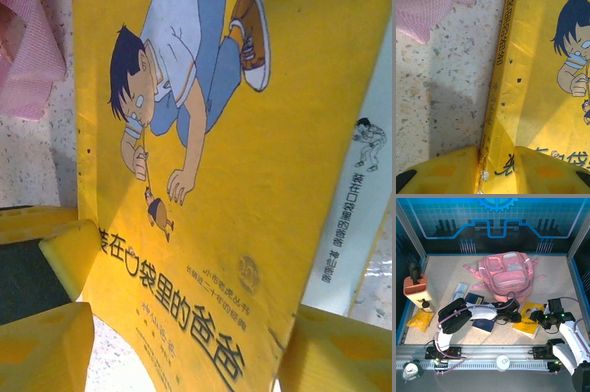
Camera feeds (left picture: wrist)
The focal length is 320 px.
1. Left of the end effector or right of it, where's the strap seen at <19, 66>?
Left.
2. Measured only along the gripper's pointing direction, how far away from the fingertips is the strap seen at <19, 66>?
100 mm.
